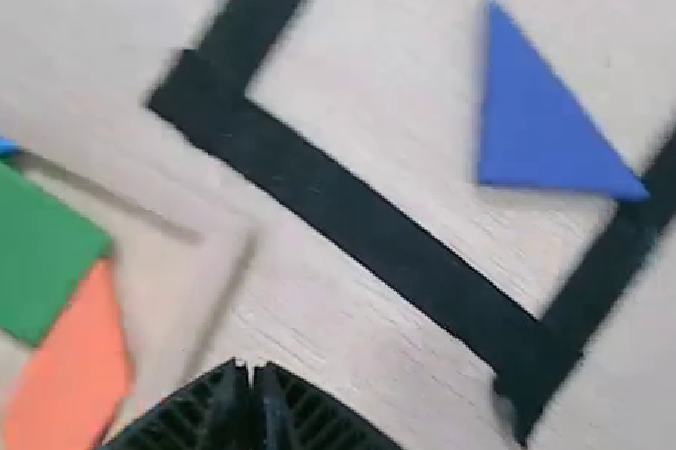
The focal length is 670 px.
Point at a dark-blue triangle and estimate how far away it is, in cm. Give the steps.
Pixel: (539, 105)
Opposite edges: (475, 169), (574, 93)
Size in the image = sqrt((574 - 475)^2 + (169 - 93)^2) = 125 px
Real size: about 3.2 cm
Depth = focal length * real size / size in the image = 670 * 3.2 / 125 = 17.2 cm
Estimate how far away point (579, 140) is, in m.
0.179
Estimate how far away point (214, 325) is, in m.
0.183
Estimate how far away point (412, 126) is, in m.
0.183
